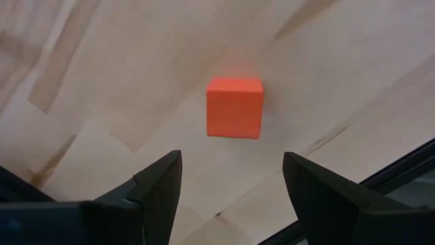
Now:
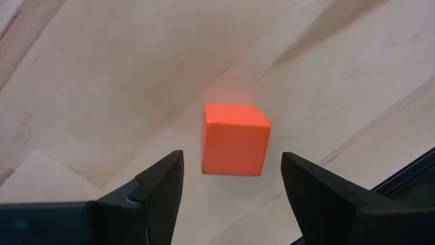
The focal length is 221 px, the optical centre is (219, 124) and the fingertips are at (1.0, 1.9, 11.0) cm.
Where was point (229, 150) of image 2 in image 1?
[227, 114]
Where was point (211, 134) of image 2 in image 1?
[211, 99]
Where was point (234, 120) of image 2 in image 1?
[230, 88]
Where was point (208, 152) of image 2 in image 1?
[209, 115]
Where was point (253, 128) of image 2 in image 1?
[247, 93]
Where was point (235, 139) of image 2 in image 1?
[232, 105]
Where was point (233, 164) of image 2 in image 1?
[232, 127]
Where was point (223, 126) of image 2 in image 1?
[220, 93]
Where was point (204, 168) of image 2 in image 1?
[208, 131]
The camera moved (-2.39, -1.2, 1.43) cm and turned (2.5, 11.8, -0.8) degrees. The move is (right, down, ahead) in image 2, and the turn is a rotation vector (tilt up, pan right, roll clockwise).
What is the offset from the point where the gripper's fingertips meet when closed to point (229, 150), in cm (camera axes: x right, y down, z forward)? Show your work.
In image 1: (227, 114)
Lens distortion: small
With the camera's turn undone = (227, 114) rotated by (-2.5, -11.8, 0.8) degrees = (181, 123)
Shift in x = 181 − 229 = -48 px
Pixels from centre = 181 − 219 = -38 px
Depth = (focal length × move right − pixels from centre × move ahead) / shift = (221 × (-2.39) − (-38) × 1.43) / (-48) = (-528.19 − (-54.34)) / (-48) = -473.85 / (-48) = 9.9 cm
Right of the camera = (x − centre x) × depth / focal length = (229 − 219) × 9.9 / 221 = 0.4 cm
Down from the camera = (y − centre y) × depth / focal length = (150 − 124) × 9.9 / 221 = 1.2 cm
From the fingertips = (right, down, depth) − fingertips = (0.4, 1.2, 9.9) − (1.0, 1.9, 11.0) = (-0.6, -0.7, -1.1) cm
Between the fingers? maybe
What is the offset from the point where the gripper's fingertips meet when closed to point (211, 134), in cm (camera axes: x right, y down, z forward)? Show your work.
In image 1: (211, 99)
Lens distortion: small
With the camera's turn undone = (211, 99) rotated by (-2.5, -11.8, 0.8) degrees = (165, 108)
Shift in x = 165 − 211 = -46 px
Pixels from centre = 165 − 219 = -54 px
Depth = (focal length × move right − pixels from centre × move ahead) / shift = (221 × (-2.39) − (-54) × 1.43) / (-46) = (-528.19 − (-77.22)) / (-46) = -450.97 / (-46) = 9.8 cm
Right of the camera = (x − centre x) × depth / focal length = (211 − 219) × 9.8 / 221 = -0.4 cm
Down from the camera = (y − centre y) × depth / focal length = (134 − 124) × 9.8 / 221 = 0.4 cm
From the fingertips = (right, down, depth) − fingertips = (-0.4, 0.4, 9.8) − (1.0, 1.9, 11.0) = (-1.4, -1.5, -1.2) cm
Between the fingers? maybe
